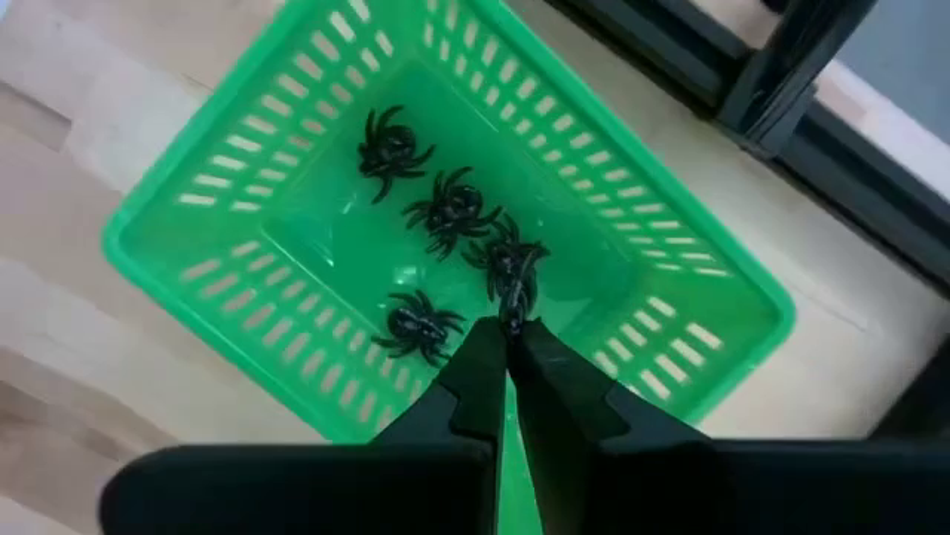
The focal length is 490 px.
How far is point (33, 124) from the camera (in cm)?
16.9
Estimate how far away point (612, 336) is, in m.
0.178
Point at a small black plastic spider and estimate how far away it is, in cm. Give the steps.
Location: (499, 257)
Edge pixels: (487, 289), (534, 242)
Size in pixels = √((534 − 487)² + (289 − 242)²) = 66 px
True size ≈ 2.5 cm
Distance = focal length × true size / size in pixels = 490 × 2.5 / 66 = 18.6 cm
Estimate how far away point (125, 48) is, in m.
0.166
